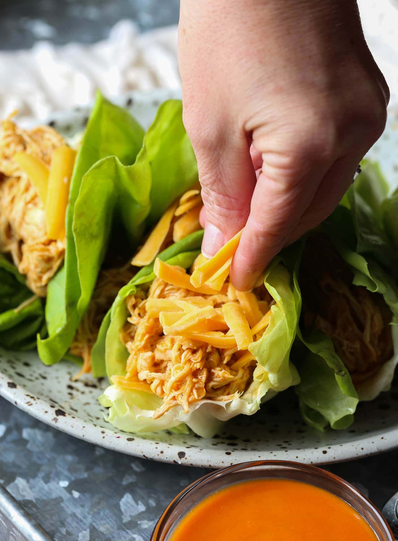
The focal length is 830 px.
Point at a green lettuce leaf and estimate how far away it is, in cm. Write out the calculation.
Pixel: (69, 279)
Edges: (50, 363), (115, 106)
Size in pixels = sqrt((115 - 50)**2 + (363 - 106)**2) = 265 px
Real size ~ 12.1 cm
Distance from the camera = focal length * real size / size in pixels = 830 * 12.1 / 265 = 37.9 cm
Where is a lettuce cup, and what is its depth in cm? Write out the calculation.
Pixel: (197, 343)
Edges: (103, 404), (291, 279)
Size in pixels = sqrt((291 - 103)**2 + (404 - 279)**2) = 226 px
Real size ~ 9.0 cm
Distance from the camera = focal length * real size / size in pixels = 830 * 9.0 / 226 = 33.1 cm
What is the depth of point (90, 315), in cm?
38.0
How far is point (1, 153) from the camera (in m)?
0.415
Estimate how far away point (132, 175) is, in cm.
35.6
